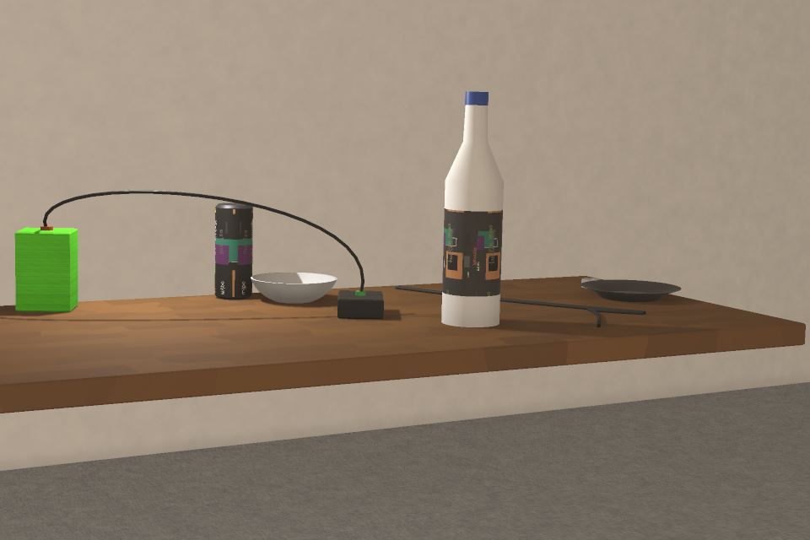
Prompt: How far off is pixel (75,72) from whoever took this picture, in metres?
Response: 4.14

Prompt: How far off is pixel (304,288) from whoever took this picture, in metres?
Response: 2.04

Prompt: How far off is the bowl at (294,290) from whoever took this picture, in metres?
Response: 2.04

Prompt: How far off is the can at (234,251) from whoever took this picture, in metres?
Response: 2.07

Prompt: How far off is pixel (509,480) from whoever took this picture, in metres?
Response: 4.19

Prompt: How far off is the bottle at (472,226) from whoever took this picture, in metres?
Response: 1.88

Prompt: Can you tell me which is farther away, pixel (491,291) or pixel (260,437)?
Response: pixel (260,437)

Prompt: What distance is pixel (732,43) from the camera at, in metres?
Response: 5.31

